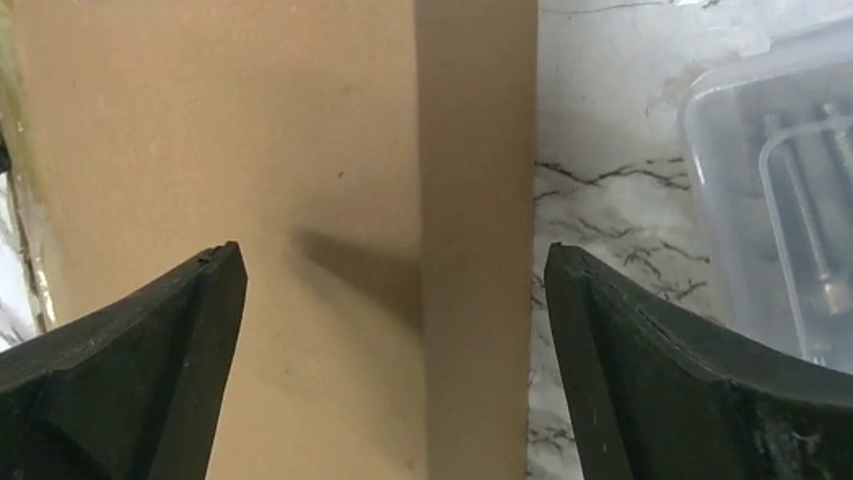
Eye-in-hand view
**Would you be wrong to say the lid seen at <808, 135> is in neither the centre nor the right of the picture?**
yes

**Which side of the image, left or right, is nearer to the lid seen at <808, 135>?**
right

